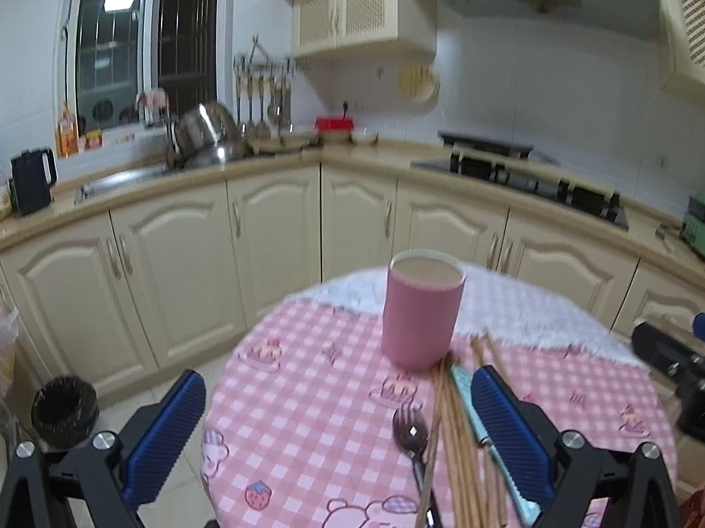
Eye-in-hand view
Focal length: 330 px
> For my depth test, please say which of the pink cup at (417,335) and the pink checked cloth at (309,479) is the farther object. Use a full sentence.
Measured from the camera, the farther of the pink cup at (417,335) and the pink checked cloth at (309,479) is the pink cup.
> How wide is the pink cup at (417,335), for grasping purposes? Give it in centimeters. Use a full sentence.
The width of the pink cup at (417,335) is 7.7 cm.
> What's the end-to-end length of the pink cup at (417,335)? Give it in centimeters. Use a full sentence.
Measured along its longest side, the pink cup at (417,335) is about 13.6 cm.
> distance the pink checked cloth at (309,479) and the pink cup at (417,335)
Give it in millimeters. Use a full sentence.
The pink checked cloth at (309,479) and the pink cup at (417,335) are 178 mm apart.
